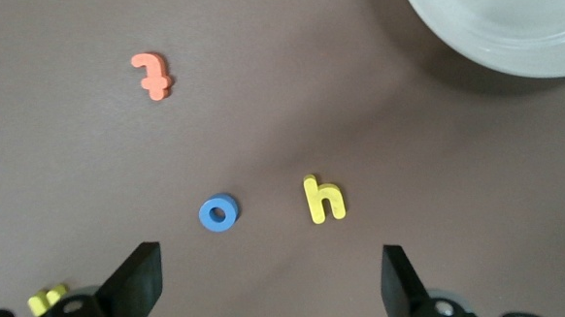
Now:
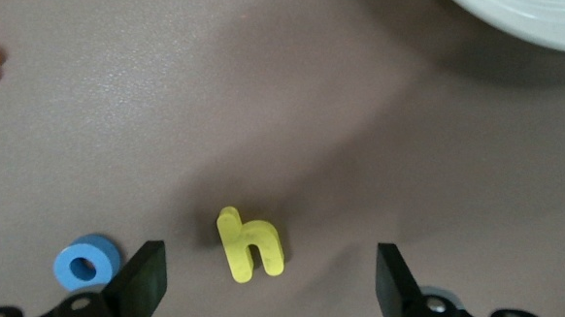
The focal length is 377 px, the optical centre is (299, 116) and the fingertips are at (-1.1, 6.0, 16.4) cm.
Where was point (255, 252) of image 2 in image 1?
[327, 203]
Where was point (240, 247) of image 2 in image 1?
[317, 200]
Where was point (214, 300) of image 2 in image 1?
[299, 235]
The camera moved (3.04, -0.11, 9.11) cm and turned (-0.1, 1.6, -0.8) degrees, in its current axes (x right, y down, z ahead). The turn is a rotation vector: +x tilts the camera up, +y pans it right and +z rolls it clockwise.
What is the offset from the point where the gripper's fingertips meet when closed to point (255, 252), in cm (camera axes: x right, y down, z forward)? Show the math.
In image 1: (327, 203)
Lens distortion: small
Corrected for the turn = (327, 203) rotated by (0.1, -1.6, 0.8) degrees = (315, 202)
Disparity in x = 315 - 255 = 60 px
Pixels from centre = 315 - 299 = 16 px
Depth = (focal length × move right - pixels from centre × move ahead) / disparity = (377 × 3.04 - 16 × 9.11) / 60 = (1146.08 - 145.76) / 60 = 1000.32 / 60 = 16.7 cm
Right of the camera = (x - centre x) × depth / focal length = (255 - 299) × 16.7 / 377 = -1.9 cm
Down from the camera = (y - centre y) × depth / focal length = (252 - 116) × 16.7 / 377 = 6.0 cm
Offset = (right, down, depth) - fingertips = (-1.9, 6.0, 16.7) - (-1.1, 6.0, 16.4) = (-0.8, 0.0, 0.3) cm
If I closed now, would that point be between the fingertips? yes
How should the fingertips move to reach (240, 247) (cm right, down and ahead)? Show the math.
In image 1: (317, 200)
Lens distortion: small
Corrected for the turn = (317, 200) rotated by (0.1, -1.6, 0.8) degrees = (305, 199)
Disparity in x = 305 - 240 = 65 px
Pixels from centre = 305 - 299 = 6 px
Depth = (focal length × move right - pixels from centre × move ahead) / disparity = (377 × 3.04 - 6 × 9.11) / 65 = (1146.08 - 54.66) / 65 = 1091.42 / 65 = 16.8 cm
Right of the camera = (x - centre x) × depth / focal length = (240 - 299) × 16.8 / 377 = -2.6 cm
Down from the camera = (y - centre y) × depth / focal length = (247 - 116) × 16.8 / 377 = 5.8 cm
Offset = (right, down, depth) - fingertips = (-2.6, 5.8, 16.8) - (-1.1, 6.0, 16.4) = (-1.5, -0.2, 0.4) cm
If I closed now, would that point be between the fingertips? maybe
